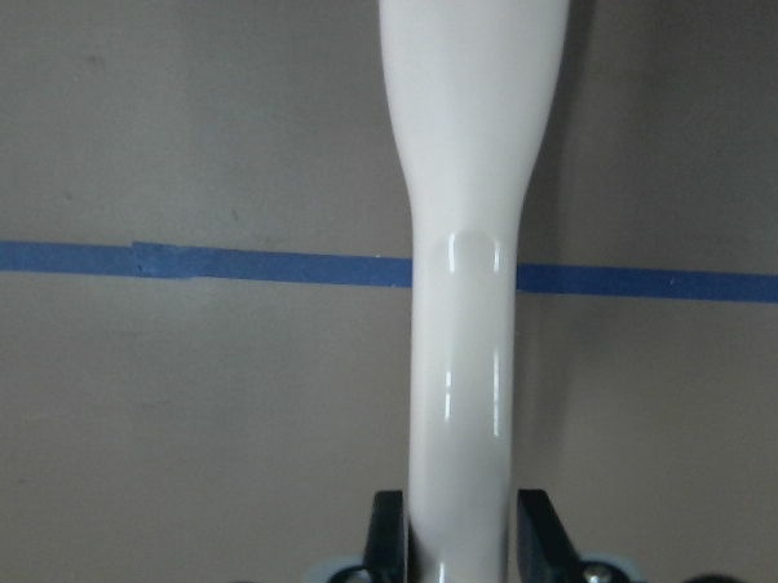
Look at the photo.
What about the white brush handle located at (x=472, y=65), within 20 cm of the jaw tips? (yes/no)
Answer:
Yes
